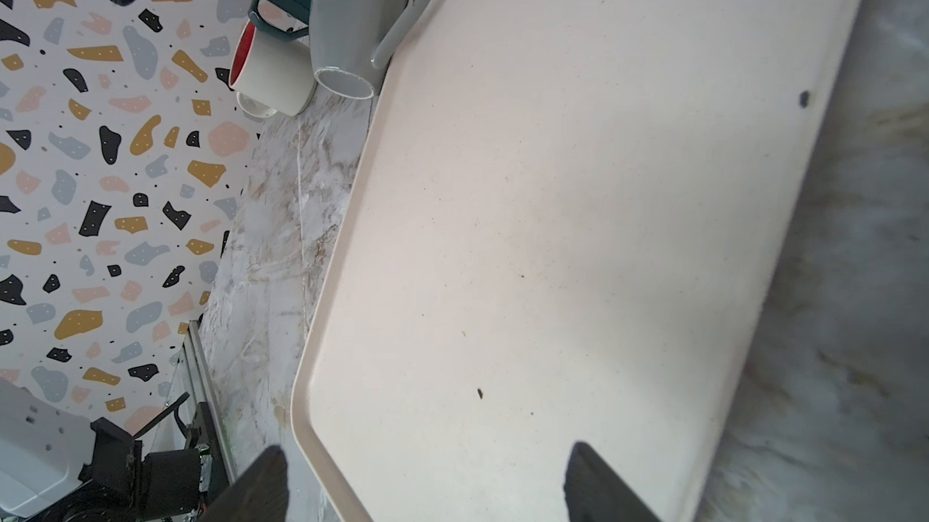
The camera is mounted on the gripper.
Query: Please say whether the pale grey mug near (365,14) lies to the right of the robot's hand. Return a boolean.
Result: false
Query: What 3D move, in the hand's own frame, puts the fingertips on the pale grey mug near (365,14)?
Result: left by 5.1 cm, then up by 10.8 cm, then forward by 27.5 cm
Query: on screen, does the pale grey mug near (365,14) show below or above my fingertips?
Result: above
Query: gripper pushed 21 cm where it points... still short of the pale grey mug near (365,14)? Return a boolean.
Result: true
